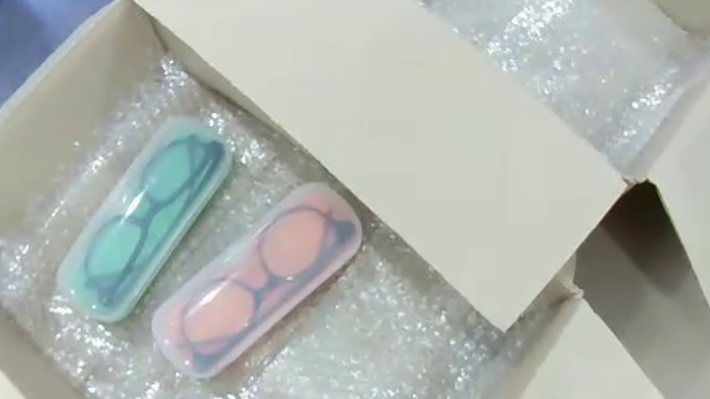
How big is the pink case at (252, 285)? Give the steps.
True span ≈ 17.4 cm
Edges: (168, 358), (348, 203)
Span in pixels = √((348 − 168)² + (358 − 203)²) = 238 px
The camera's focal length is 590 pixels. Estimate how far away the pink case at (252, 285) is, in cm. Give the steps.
Depth = focal length × true span / span in pixels = 590 × 17.4 / 238 = 43.1 cm
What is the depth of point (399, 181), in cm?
35.0
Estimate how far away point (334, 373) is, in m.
0.412
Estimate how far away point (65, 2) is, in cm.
155.1
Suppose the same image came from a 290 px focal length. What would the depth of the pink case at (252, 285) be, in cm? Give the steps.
Depth = focal length × true span / span in pixels = 290 × 17.4 / 238 = 21.2 cm
